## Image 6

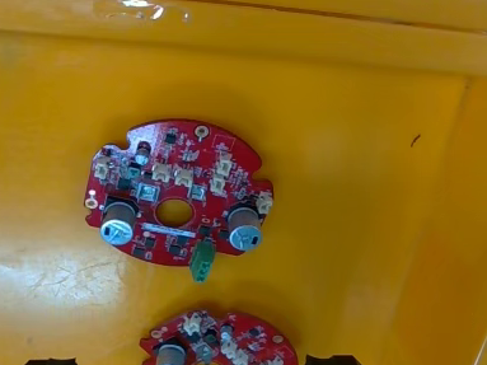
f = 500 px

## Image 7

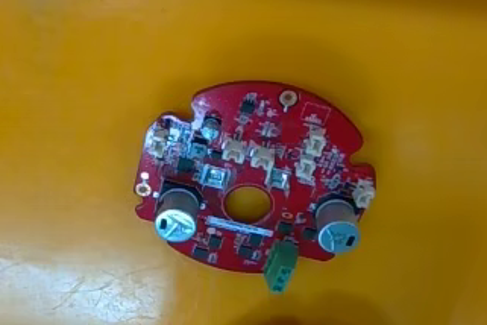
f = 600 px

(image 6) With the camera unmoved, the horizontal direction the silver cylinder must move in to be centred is right.
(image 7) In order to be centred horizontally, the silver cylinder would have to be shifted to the left.
